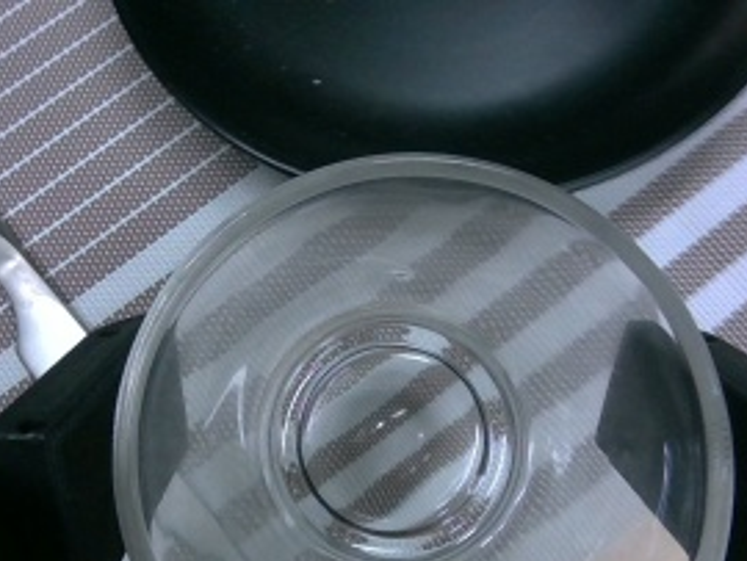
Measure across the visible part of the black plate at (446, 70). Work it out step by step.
Real span ~ 15.1 cm
Edge pixels: (172, 95), (734, 95)
Apparent span = 734 - 172 = 562 px
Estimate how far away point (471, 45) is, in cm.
18.5
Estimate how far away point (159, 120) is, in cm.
19.3
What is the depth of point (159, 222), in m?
0.187
